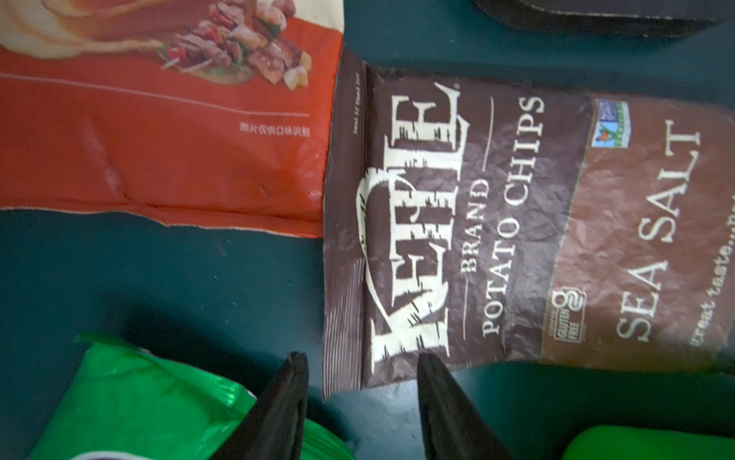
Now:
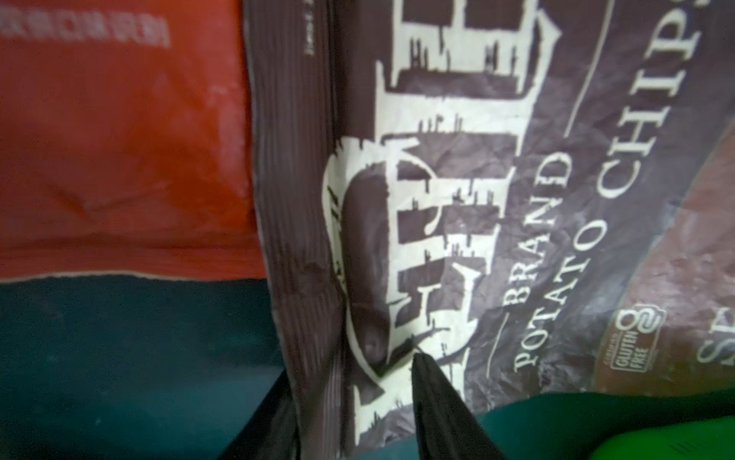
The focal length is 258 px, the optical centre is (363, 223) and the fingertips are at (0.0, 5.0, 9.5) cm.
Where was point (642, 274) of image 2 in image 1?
[561, 264]
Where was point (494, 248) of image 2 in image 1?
[451, 232]
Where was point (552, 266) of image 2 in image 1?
[488, 246]
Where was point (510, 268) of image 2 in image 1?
[462, 245]
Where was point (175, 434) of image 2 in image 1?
[261, 338]
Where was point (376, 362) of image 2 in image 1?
[385, 303]
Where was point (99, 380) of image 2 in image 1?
[233, 295]
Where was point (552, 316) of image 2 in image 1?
[502, 289]
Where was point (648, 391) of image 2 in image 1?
[588, 363]
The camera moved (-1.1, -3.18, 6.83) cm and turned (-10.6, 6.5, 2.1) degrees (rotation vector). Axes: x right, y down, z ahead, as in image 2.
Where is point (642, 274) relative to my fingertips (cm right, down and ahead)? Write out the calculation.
Same point in image 1: (561, 264)
Lens distortion: small
With the camera's turn undone = (561, 264) rotated by (10.6, -6.5, -2.1) degrees = (517, 208)
Shift in x = 517 - 642 = -125 px
Pixels from centre = 517 - 363 = 154 px
Depth = (focal length * move right - pixels from centre * move ahead) / shift = (258 * (-1.1) - 154 * 6.83) / (-125) = (-283.8 - 1051.82) / (-125) = -1335.62 / (-125) = 10.7 cm
Right of the camera = (x - centre x) * depth / focal length = (642 - 363) * 10.7 / 258 = 11.6 cm
Down from the camera = (y - centre y) * depth / focal length = (274 - 223) * 10.7 / 258 = 2.1 cm
Offset = (right, down, depth) - fingertips = (11.6, 2.1, 10.7) - (0.0, 5.0, 9.5) = (11.6, -2.9, 1.2) cm
If I closed now, would that point be between the fingertips? no
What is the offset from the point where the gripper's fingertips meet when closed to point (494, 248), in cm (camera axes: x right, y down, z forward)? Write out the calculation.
Same point in image 1: (451, 232)
Lens distortion: small
With the camera's turn undone = (451, 232) rotated by (10.6, -6.5, -2.1) degrees = (420, 182)
Shift in x = 420 - 494 = -74 px
Pixels from centre = 420 - 363 = 57 px
Depth = (focal length * move right - pixels from centre * move ahead) / shift = (258 * (-1.1) - 57 * 6.83) / (-74) = (-283.8 - 389.31) / (-74) = -673.11 / (-74) = 9.1 cm
Right of the camera = (x - centre x) * depth / focal length = (494 - 363) * 9.1 / 258 = 4.6 cm
Down from the camera = (y - centre y) * depth / focal length = (248 - 223) * 9.1 / 258 = 0.9 cm
Offset = (right, down, depth) - fingertips = (4.6, 0.9, 9.1) - (0.0, 5.0, 9.5) = (4.6, -4.1, -0.4) cm
If I closed now, would that point be between the fingertips? no
